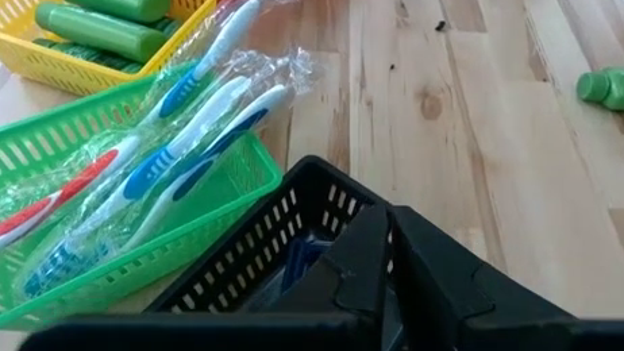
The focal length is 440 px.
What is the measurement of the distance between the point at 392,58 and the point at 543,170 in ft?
0.53

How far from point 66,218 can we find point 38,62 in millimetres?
149

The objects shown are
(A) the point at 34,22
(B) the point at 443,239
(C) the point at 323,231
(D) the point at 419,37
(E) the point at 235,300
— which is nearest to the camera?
(B) the point at 443,239

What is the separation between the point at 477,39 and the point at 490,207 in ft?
0.62

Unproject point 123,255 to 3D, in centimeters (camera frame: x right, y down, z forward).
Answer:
(-9.0, 3.8, 22.1)

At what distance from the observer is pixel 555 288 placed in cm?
26.6

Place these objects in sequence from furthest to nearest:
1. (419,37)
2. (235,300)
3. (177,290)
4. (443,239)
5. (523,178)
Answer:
(419,37) → (523,178) → (235,300) → (177,290) → (443,239)

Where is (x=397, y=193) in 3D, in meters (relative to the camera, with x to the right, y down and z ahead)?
(0.061, 0.013, 0.305)

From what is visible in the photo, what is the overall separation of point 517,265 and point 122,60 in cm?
31.7

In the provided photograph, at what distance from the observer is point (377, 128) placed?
1.110 ft

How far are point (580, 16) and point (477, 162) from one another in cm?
24.5

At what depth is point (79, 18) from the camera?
332 millimetres

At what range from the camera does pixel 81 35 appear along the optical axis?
1.092 ft

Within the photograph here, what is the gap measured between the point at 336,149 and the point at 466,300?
268 mm

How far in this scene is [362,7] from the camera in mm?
429

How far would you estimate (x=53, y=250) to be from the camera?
230mm

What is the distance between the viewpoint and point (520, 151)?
32.7 centimetres

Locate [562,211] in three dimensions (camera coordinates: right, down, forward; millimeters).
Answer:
(178, 26, 297)

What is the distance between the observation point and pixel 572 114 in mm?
350

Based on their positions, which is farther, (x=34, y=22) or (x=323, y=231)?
(x=34, y=22)

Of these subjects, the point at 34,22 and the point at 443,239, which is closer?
the point at 443,239

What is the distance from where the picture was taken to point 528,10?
43.2 cm

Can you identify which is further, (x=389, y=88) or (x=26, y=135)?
(x=389, y=88)
